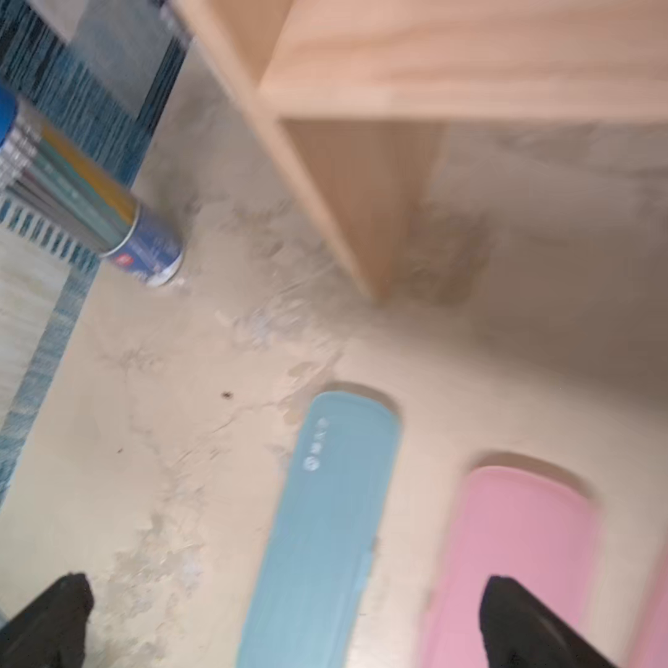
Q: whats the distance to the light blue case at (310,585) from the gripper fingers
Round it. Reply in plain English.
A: Approximately 10 in.
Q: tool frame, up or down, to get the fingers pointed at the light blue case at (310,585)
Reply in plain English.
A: It's down.
